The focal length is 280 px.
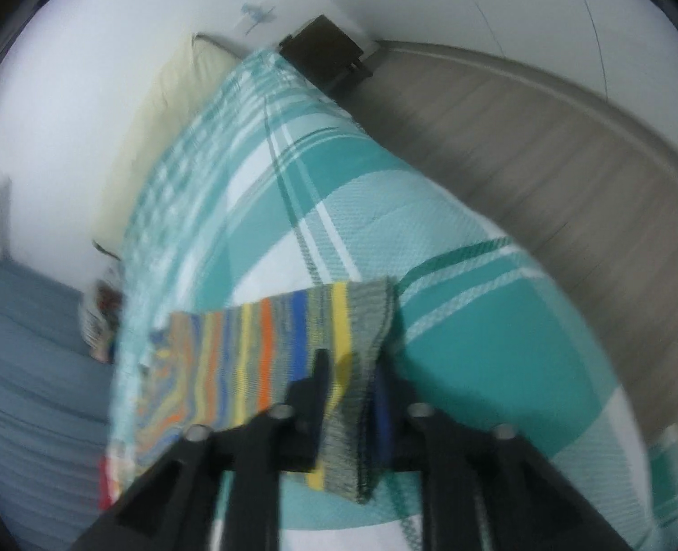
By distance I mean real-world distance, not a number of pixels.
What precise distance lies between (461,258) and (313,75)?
146.5 cm

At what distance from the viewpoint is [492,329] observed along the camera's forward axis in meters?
0.09

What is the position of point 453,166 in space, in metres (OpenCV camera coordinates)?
(0.311, -0.303, 0.673)

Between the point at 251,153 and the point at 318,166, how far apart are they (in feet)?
0.52

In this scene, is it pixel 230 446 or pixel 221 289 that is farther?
pixel 221 289

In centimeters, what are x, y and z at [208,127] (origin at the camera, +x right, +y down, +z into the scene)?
(-59.5, -67.7, 103.1)

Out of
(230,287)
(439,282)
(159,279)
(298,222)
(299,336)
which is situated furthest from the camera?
(159,279)

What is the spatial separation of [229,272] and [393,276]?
0.17 m

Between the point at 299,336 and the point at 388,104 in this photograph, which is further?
the point at 388,104

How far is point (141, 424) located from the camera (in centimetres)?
43.4

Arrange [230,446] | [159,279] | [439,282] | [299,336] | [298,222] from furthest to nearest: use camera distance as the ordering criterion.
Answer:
[159,279] > [298,222] > [299,336] > [439,282] > [230,446]

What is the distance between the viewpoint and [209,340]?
23.0 centimetres

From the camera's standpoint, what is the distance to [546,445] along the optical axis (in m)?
0.06

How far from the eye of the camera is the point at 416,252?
0.409 feet

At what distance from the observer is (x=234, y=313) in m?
0.21

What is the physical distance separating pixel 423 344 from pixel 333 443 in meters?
0.06

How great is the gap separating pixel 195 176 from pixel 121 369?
3.540 feet

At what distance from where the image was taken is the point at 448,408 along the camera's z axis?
0.295 feet

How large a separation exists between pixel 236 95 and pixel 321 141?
99.4 centimetres

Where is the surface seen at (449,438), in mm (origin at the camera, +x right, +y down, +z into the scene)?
(29, 42, 59)

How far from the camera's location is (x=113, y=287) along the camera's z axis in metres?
1.97

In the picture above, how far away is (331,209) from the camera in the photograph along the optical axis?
16.9 cm

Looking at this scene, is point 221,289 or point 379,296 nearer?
point 379,296
